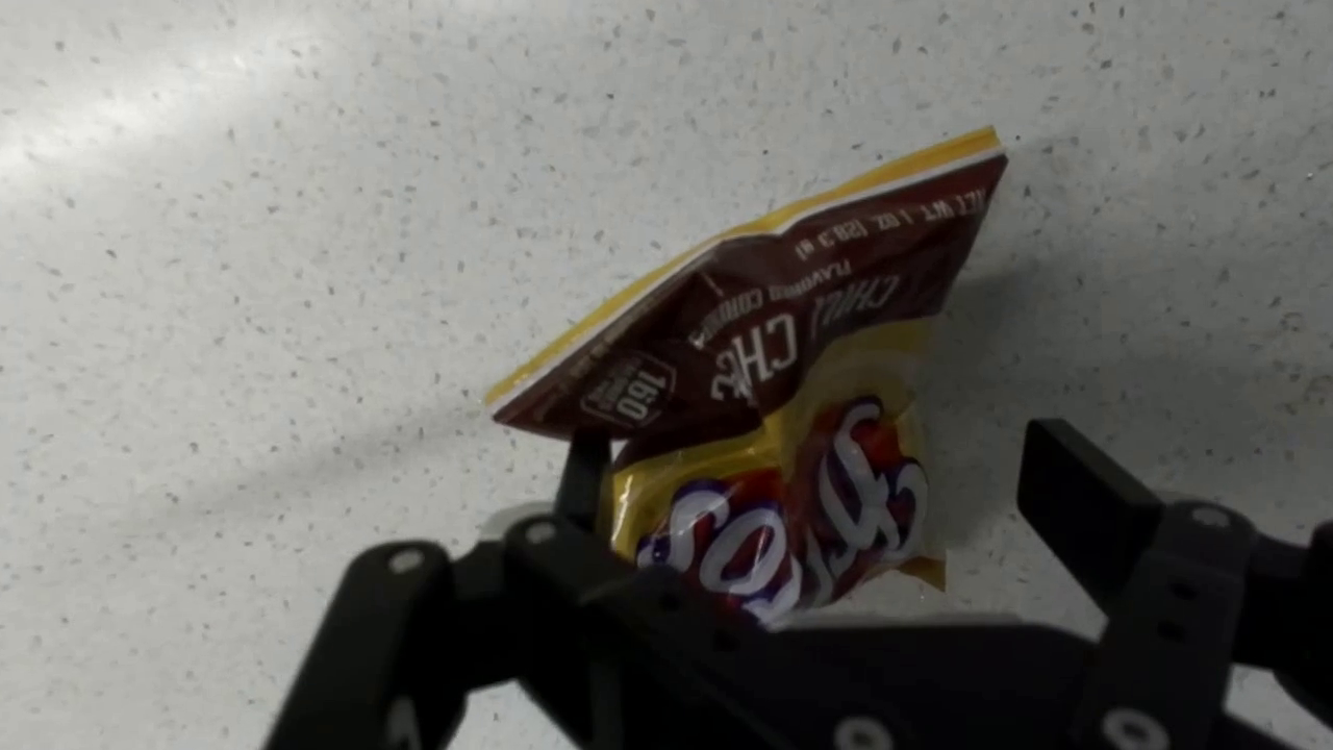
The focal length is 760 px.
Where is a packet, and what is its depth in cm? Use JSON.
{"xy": [737, 368], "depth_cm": 15.5}
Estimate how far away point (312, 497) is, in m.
0.238
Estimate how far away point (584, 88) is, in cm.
19.8
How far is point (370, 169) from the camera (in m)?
0.208
